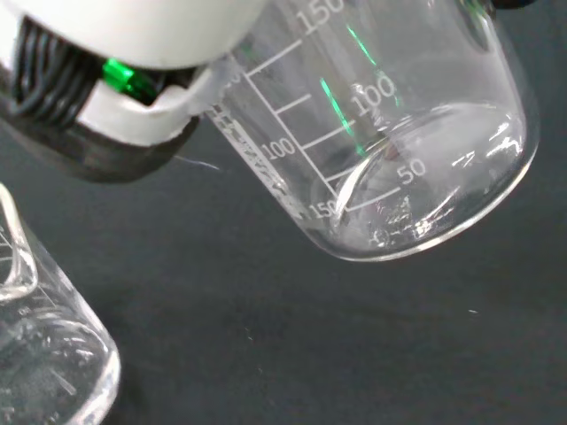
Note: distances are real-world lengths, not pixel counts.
The segment joining pixel column 34, row 266 and pixel column 553, row 101 has a length of 30.9 centimetres.
From where the picture was taken, pixel column 40, row 258 is about 29.7 centimetres away.
Looking through the camera, pixel column 160, row 265 is about 28.2 centimetres away.
Pixel column 40, row 258 and pixel column 286, row 289 sit about 13.9 centimetres from each other.
